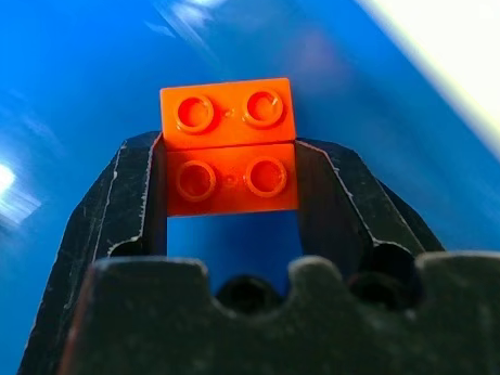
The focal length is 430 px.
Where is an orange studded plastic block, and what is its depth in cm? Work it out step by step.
Pixel: (234, 113)
Opposite edges: (161, 120), (292, 109)
Size in the image = sqrt((292 - 161)^2 + (120 - 109)^2) = 131 px
Real size: about 3.2 cm
Depth = focal length * real size / size in the image = 430 * 3.2 / 131 = 10.5 cm
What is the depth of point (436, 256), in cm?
6.2
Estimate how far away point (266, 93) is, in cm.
10.5
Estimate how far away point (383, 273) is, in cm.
6.6
